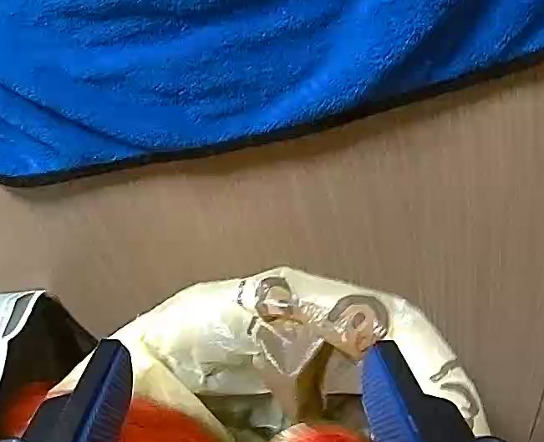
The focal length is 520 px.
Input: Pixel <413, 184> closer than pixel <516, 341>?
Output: yes
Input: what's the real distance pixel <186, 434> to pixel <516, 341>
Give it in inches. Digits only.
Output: 9.7
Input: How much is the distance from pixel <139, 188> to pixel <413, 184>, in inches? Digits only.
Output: 6.1
